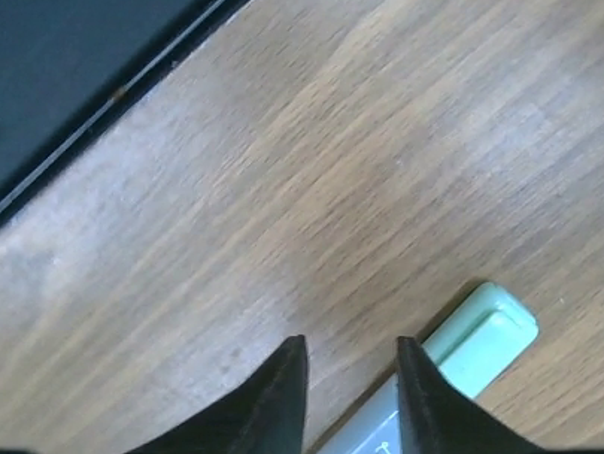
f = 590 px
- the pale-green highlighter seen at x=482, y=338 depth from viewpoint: 16.7 cm
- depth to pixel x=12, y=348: 20.1 cm
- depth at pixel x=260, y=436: 8.7 cm
